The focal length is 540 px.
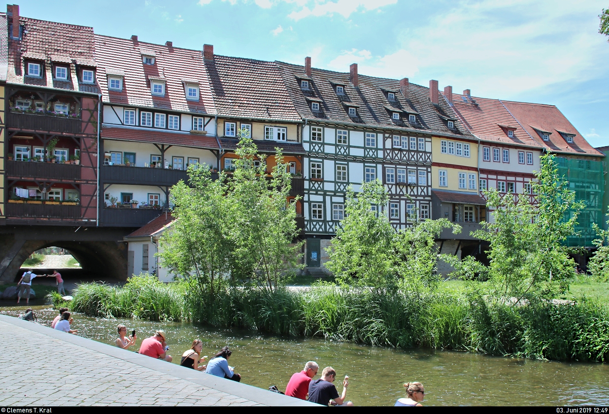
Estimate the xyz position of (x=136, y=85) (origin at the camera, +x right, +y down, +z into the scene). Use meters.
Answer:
(-10.91, -7.90, 35.12)

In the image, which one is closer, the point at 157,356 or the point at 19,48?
the point at 157,356

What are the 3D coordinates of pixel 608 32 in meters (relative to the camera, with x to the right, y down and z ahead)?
(8.14, -4.66, 14.48)

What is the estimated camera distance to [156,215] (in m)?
33.1

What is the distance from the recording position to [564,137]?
51.0m

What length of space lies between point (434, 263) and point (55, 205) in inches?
881

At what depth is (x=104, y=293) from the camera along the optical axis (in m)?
22.8

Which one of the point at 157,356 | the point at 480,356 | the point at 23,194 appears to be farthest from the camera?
the point at 23,194

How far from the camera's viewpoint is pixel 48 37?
34188 mm

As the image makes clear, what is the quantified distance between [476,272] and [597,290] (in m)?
12.0

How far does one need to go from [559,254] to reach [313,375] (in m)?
9.49

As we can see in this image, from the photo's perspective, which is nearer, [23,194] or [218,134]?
[23,194]

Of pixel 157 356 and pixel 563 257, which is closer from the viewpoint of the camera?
pixel 157 356

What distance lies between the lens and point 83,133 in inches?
1241

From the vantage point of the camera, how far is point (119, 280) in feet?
112

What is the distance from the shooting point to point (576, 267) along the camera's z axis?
1614 centimetres

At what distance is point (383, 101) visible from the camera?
44.2 m

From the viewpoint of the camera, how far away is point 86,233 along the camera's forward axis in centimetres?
3222

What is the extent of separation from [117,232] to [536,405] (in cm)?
2793

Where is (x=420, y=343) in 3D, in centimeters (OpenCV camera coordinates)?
(347, 406, 1611)

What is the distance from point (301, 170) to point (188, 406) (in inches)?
1238

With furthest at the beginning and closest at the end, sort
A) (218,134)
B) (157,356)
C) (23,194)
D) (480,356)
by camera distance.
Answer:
(218,134)
(23,194)
(480,356)
(157,356)

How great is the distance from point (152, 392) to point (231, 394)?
101 centimetres
